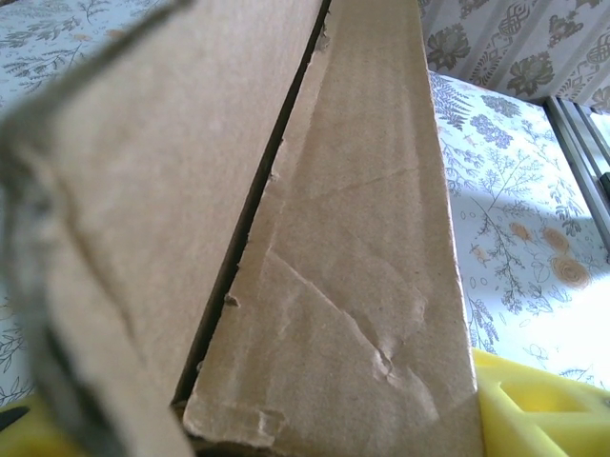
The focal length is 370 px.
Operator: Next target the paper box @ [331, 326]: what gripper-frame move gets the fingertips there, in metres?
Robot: 0.003 metres right; 0.025 metres up; 0.014 metres back
